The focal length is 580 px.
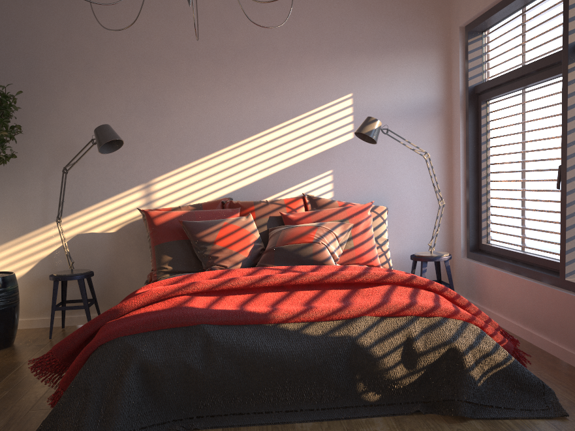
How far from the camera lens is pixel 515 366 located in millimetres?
2743

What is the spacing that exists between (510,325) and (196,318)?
2.41m

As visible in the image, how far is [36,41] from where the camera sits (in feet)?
15.7

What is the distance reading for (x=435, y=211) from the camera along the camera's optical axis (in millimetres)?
5134

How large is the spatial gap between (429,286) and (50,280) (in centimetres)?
330

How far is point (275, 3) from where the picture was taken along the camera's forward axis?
4.93 metres

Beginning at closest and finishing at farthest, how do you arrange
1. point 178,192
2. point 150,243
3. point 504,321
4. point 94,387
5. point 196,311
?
point 94,387, point 196,311, point 504,321, point 150,243, point 178,192

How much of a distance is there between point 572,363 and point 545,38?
6.92 feet

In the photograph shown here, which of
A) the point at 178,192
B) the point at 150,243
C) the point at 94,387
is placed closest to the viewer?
the point at 94,387

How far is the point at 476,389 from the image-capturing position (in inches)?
104

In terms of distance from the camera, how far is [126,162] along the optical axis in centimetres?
489

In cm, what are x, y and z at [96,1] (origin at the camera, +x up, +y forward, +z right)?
(172, 481, -153)

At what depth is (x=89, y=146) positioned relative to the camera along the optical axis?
191 inches

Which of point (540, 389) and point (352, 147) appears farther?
point (352, 147)

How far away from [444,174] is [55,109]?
3.34 m

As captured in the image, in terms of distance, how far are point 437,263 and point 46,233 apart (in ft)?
10.8

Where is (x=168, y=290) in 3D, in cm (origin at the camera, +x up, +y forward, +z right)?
(-39, 297, -61)

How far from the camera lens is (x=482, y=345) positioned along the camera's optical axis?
9.06 ft

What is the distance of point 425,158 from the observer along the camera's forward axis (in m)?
4.67

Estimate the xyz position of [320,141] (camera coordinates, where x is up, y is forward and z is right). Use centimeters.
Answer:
(64, 502, 28)

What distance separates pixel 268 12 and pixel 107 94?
1492mm

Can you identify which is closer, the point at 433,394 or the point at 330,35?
the point at 433,394

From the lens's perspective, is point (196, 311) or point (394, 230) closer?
point (196, 311)
